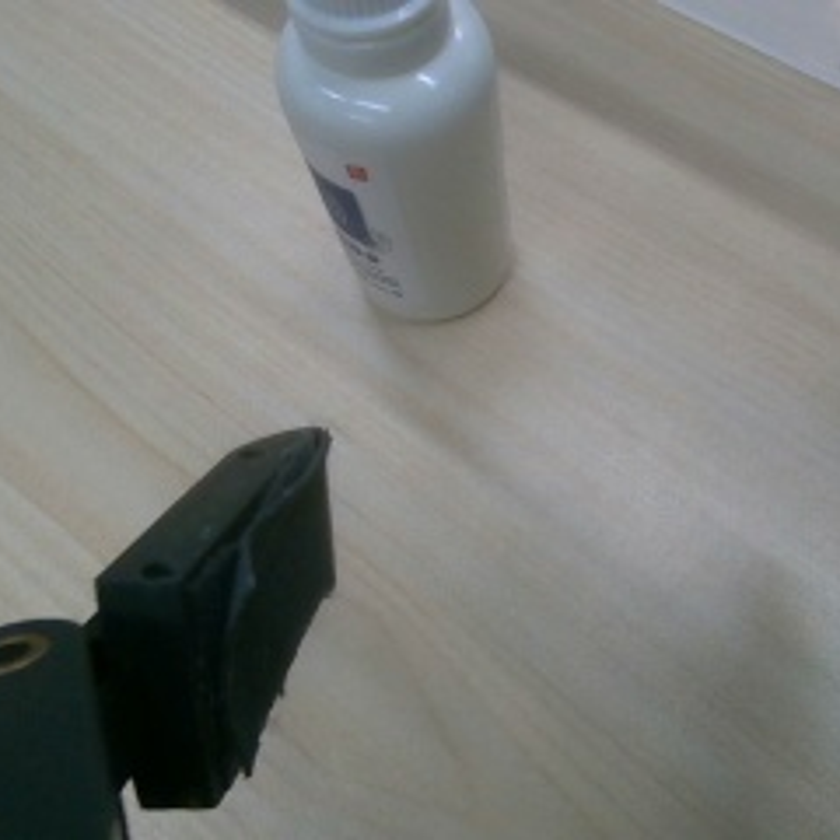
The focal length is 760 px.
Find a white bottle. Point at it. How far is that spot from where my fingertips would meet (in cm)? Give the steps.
Where the fingertips would meet: pixel (590, 464), depth: about 11.2 cm
White bottle: pixel (386, 68), depth: about 9.4 cm
Forward = object depth - fingertip depth = 9.4 - 11.2 = -1.8 cm
Right of the fingertips: about -2.7 cm
Down from the fingertips: about -5.0 cm
Straight-line distance = sqrt(forward^2 + right^2 + down^2) = sqrt((-1.8)^2 + (-2.7)^2 + (-5.0)^2) = 6.0 cm
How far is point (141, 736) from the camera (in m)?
0.065
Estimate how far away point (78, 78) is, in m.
0.172
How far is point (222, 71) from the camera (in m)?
0.171
